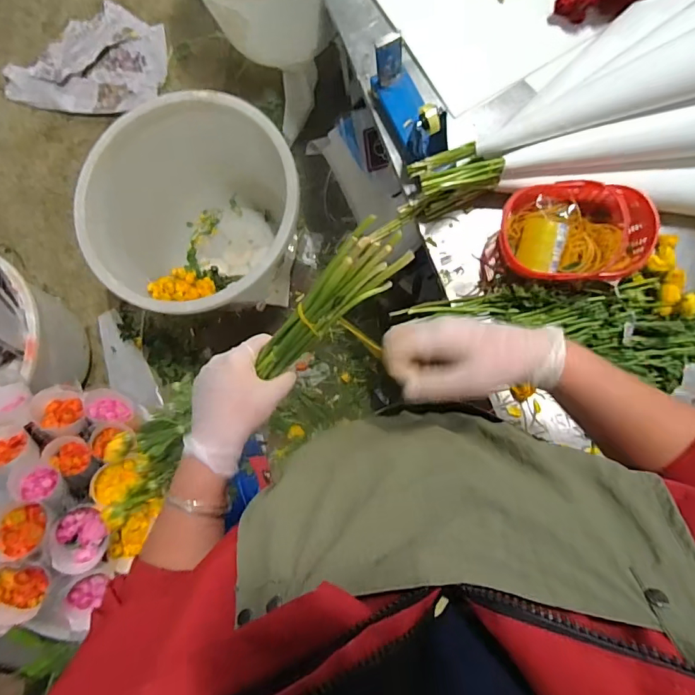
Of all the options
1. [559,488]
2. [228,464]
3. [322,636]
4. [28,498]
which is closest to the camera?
[322,636]

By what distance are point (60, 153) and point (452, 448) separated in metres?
2.045

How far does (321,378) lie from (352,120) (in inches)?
30.55

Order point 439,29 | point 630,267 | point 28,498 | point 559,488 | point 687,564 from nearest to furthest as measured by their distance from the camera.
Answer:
point 687,564, point 559,488, point 630,267, point 439,29, point 28,498

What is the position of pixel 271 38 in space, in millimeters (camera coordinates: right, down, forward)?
(-248, -1013, 1481)

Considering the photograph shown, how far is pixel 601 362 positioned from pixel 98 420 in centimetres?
108.9

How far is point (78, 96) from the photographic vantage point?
178.0 centimetres

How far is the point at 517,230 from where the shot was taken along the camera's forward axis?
2.338 ft

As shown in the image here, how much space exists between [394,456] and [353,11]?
80.1 centimetres

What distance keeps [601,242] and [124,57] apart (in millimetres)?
1895

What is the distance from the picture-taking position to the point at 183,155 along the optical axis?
143.0 centimetres

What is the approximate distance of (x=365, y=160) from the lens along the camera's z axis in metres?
1.219

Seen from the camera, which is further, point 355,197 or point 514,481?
point 355,197

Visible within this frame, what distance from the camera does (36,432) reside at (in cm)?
106.3

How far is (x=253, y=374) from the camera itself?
0.447 meters

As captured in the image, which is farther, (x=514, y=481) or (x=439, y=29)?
(x=439, y=29)

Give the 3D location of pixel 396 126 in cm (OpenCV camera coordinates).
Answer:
(8.0, -36.5, 75.5)

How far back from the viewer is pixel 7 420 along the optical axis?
41.91 inches

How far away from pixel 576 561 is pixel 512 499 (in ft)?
0.161

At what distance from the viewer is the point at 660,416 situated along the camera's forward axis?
363 mm

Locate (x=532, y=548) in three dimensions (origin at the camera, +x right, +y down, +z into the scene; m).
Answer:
(0.095, 0.103, 0.242)

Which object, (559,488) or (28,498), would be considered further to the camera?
(28,498)

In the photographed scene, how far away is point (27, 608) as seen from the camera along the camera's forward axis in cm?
97.1
